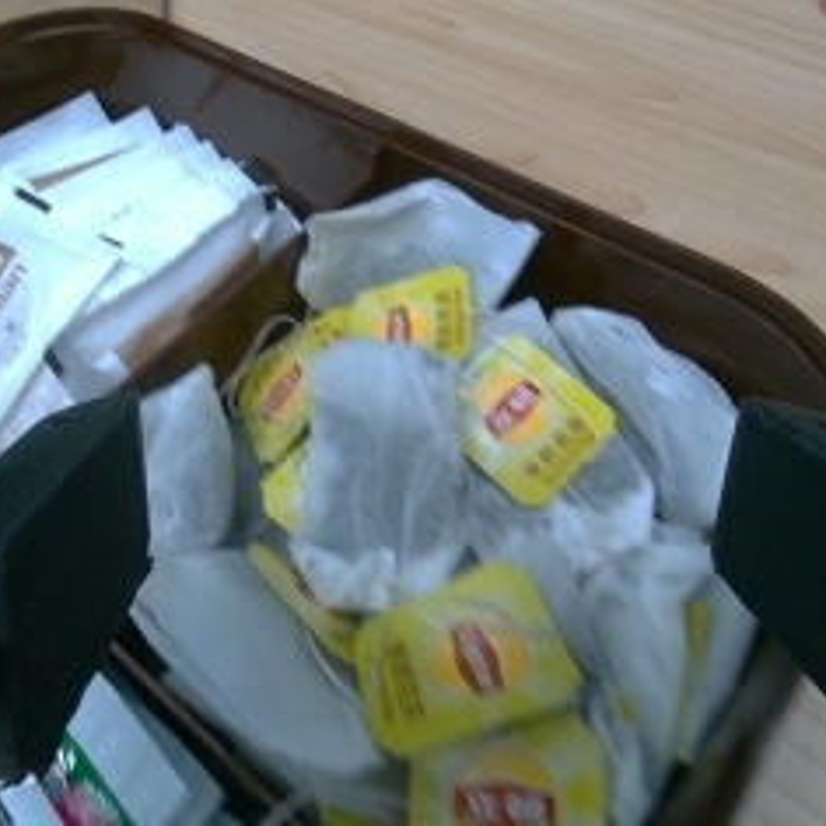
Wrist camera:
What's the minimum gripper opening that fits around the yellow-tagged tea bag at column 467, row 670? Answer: About 0.031 metres, judging by the image.
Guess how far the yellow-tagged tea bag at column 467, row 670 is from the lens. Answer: It's 0.117 metres away.
